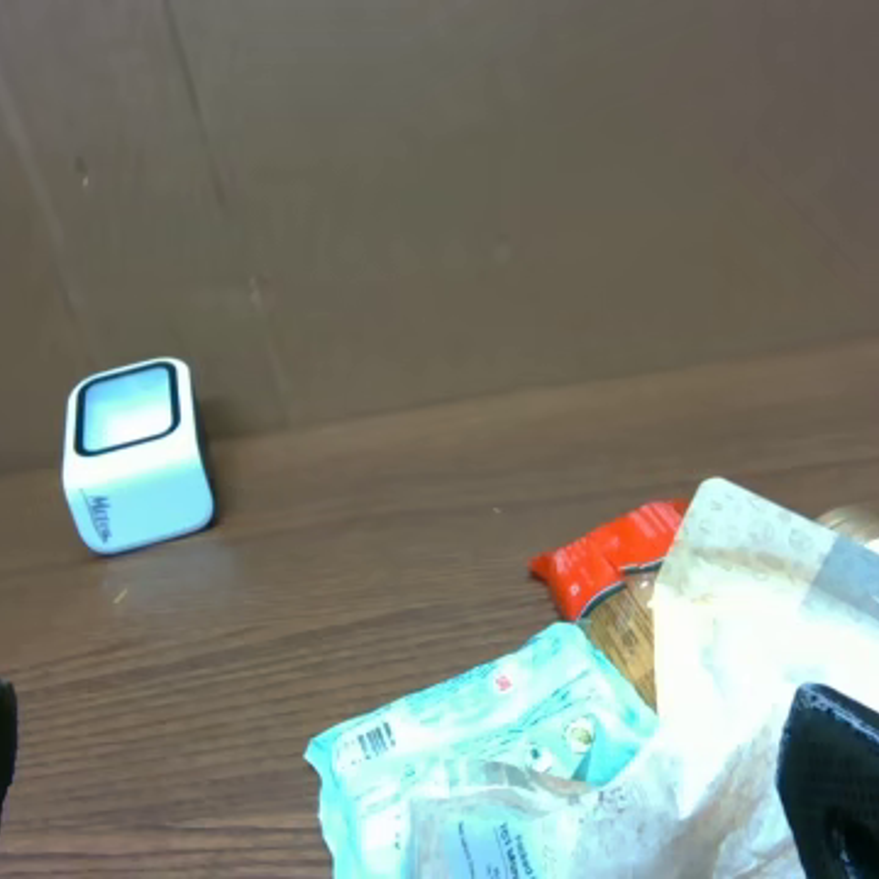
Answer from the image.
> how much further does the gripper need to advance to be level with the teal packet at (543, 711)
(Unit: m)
approximately 0.154 meters
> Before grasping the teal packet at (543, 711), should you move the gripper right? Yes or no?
yes
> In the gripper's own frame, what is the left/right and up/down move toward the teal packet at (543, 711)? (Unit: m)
0.055 meters to the right and 0.145 meters down
